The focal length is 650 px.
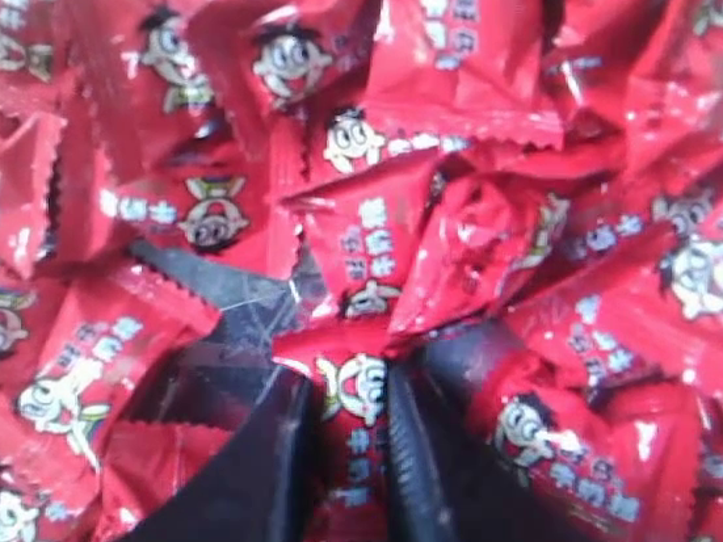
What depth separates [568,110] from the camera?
3.82 inches

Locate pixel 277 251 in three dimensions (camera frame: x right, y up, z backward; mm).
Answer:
(-15, 4, -118)

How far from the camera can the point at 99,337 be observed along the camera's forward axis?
11.7 centimetres

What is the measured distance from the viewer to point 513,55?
0.304 ft

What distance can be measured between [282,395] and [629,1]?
0.248ft

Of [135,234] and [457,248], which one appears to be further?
[135,234]

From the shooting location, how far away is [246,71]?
3.98 inches

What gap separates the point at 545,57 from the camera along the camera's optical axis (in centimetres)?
9.4

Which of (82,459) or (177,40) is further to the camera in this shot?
(82,459)

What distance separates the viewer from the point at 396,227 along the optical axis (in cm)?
10.0

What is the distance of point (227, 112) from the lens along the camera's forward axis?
0.102 m

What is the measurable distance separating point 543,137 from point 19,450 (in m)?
0.105

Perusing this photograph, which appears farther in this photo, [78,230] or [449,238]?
[78,230]

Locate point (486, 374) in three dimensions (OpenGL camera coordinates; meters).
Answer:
(0.023, -0.019, -0.119)

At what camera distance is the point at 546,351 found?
0.110 meters

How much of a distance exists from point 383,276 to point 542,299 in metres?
0.027

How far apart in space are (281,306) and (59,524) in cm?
5.5

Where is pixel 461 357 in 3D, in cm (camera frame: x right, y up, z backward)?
(1.8, -1.6, -11.9)

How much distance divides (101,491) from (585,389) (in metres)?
0.087

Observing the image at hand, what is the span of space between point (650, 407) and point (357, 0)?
0.257ft

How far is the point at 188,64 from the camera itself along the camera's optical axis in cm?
9.9
